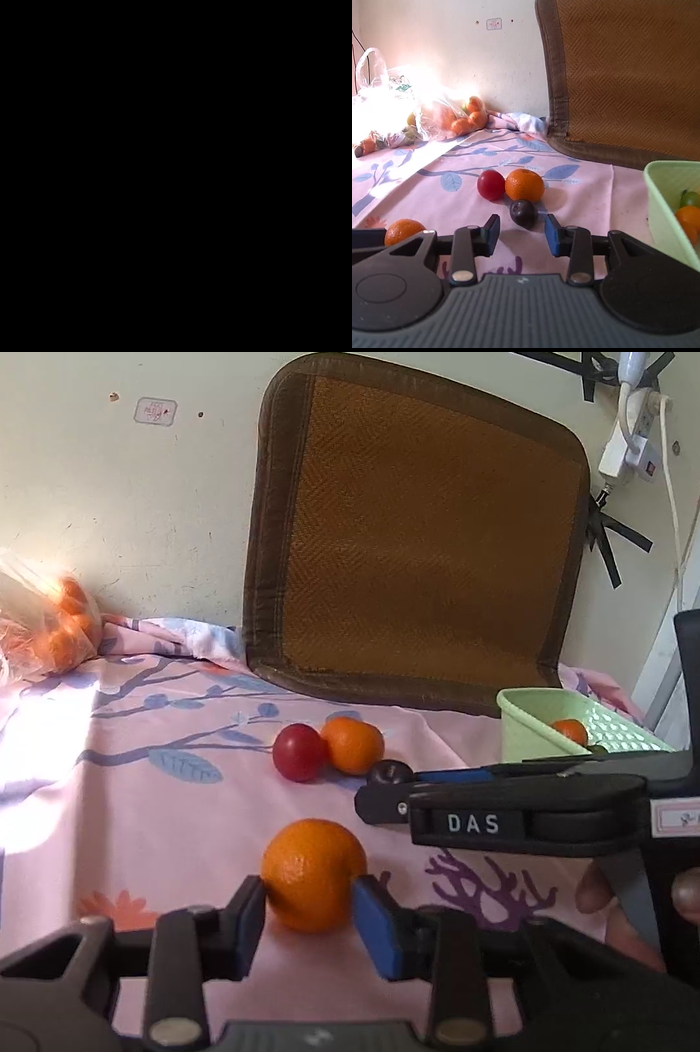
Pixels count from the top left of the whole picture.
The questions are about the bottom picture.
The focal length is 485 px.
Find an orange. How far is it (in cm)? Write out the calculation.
Location: (314, 884)
Endpoints: (291, 931), (329, 820)
Span in pixels = √((329 − 291)² + (931 − 820)²) = 117 px
Actual span ≈ 3.9 cm
Depth = focal length × actual span / span in pixels = 485 × 3.9 / 117 = 16.2 cm
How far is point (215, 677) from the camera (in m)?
0.37
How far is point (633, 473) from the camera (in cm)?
40.2
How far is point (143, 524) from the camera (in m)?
0.35
